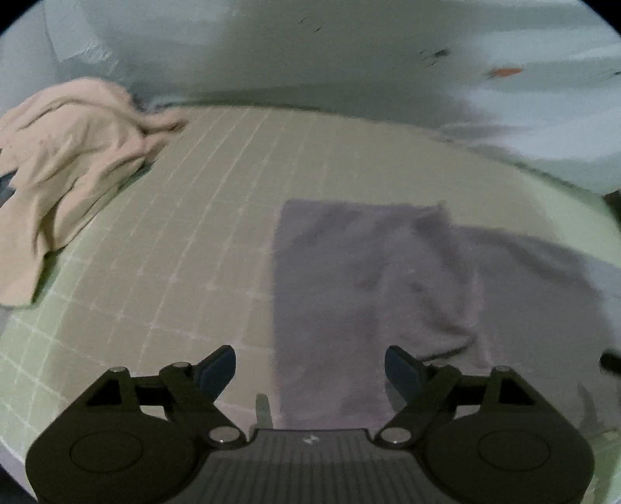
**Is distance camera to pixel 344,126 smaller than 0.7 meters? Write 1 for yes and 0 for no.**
1

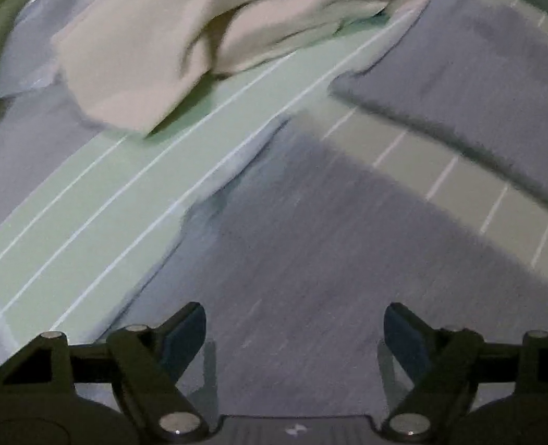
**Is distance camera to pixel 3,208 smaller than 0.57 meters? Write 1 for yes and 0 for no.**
1

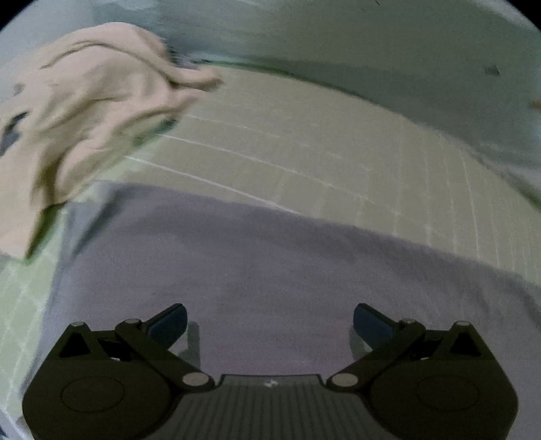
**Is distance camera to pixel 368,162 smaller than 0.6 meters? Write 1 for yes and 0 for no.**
1

